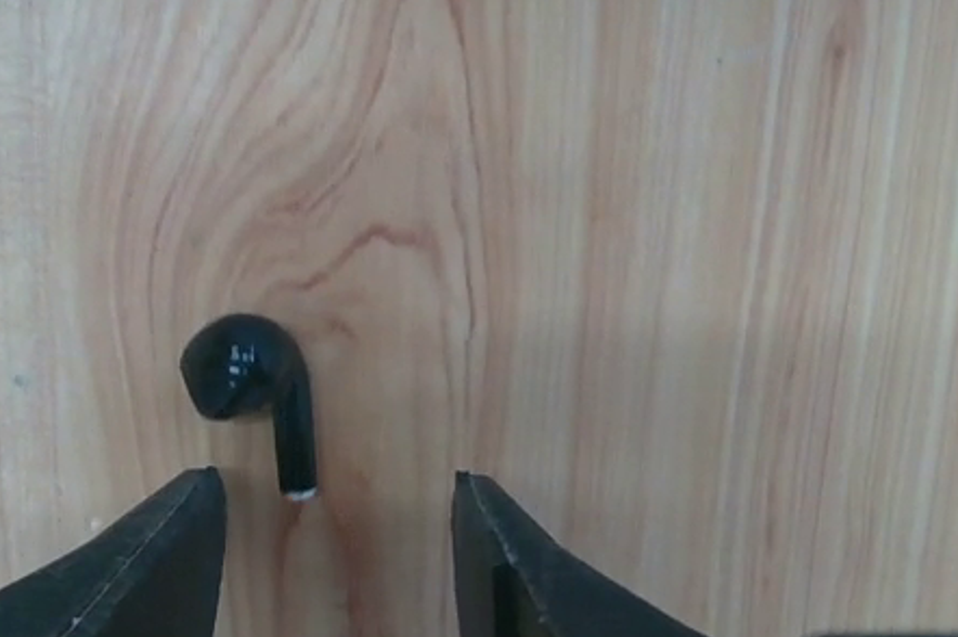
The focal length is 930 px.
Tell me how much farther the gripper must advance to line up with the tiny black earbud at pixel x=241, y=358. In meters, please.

Roughly 0.013 m ahead of the tips.

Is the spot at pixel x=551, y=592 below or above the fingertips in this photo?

In the photo, the spot at pixel x=551, y=592 is below the fingertips.

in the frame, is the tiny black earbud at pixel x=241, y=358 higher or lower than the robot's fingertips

The tiny black earbud at pixel x=241, y=358 is higher in the frame.

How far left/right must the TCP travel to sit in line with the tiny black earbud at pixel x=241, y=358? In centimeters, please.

1.4 cm left to line up with the tiny black earbud at pixel x=241, y=358.

